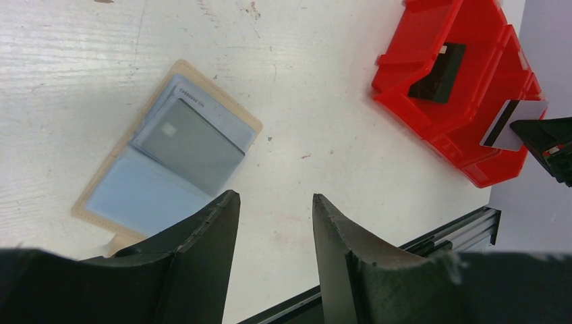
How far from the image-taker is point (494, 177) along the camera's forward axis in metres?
0.544

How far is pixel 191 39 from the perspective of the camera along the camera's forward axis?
256 mm

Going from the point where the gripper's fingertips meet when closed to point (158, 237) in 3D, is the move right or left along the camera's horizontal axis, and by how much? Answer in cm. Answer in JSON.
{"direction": "left", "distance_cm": 3.3}

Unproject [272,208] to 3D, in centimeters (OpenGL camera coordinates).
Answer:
(-1.4, -5.1, -34.6)

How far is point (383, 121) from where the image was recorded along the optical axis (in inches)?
16.33

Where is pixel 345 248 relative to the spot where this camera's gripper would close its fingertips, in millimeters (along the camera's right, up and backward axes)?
(21, -5, 72)

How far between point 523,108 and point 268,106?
1.266 feet

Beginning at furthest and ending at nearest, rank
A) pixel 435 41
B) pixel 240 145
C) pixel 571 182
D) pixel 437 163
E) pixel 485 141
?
pixel 437 163, pixel 485 141, pixel 571 182, pixel 435 41, pixel 240 145

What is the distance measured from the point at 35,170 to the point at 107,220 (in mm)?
65

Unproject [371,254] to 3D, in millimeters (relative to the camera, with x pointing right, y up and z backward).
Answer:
(21, -22, -72)

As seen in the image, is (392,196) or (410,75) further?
(392,196)

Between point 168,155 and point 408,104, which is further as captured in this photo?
point 408,104

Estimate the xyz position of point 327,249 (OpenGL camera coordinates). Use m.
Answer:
(0.014, -0.027, -0.095)

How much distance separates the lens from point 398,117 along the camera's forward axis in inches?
15.29

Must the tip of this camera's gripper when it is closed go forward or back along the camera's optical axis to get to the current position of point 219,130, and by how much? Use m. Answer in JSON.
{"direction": "forward", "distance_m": 0.129}

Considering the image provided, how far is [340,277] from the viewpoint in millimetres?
73

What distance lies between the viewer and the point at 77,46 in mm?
215

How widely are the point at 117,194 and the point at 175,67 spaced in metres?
0.122

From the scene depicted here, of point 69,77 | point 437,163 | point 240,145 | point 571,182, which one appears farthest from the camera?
point 437,163

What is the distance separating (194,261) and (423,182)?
0.502m

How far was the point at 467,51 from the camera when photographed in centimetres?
40.9

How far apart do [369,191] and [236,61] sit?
0.269 m

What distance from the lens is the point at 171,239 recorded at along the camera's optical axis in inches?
3.34

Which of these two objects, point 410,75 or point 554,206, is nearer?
point 410,75

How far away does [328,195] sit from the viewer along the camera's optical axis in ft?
1.280

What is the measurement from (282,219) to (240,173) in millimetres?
86

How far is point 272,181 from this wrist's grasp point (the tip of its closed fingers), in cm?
18.8
